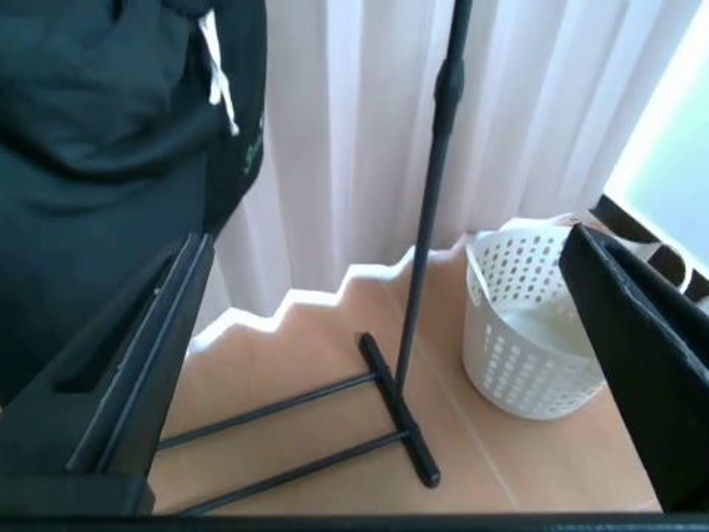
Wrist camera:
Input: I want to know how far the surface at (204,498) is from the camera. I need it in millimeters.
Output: approximately 983 mm
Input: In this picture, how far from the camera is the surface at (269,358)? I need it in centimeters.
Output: approximately 121.2 cm
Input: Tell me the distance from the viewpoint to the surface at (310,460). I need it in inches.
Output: approximately 40.9 in
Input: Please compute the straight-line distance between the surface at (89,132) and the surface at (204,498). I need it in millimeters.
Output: approximately 863 mm
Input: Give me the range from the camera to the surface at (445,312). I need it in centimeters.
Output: approximately 131.1 cm
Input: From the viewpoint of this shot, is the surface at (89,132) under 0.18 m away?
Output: no
